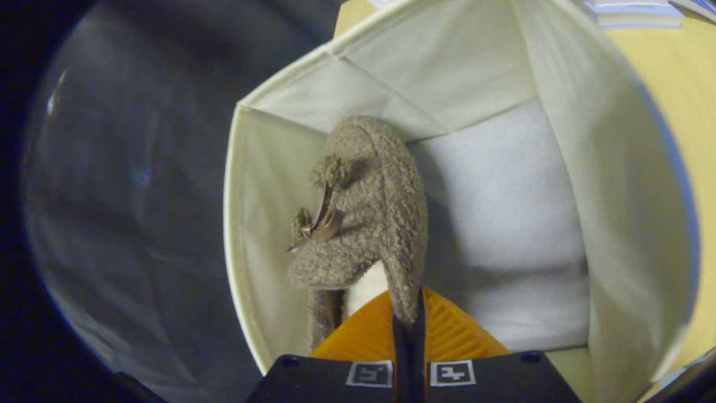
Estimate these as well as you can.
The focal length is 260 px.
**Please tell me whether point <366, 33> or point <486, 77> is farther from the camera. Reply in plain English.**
That's point <486, 77>.

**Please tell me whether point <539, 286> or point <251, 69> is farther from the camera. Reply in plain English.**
That's point <251, 69>.

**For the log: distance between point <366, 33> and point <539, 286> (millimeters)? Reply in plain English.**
~236 mm

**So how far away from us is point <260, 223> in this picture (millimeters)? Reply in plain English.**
That's 194 mm.

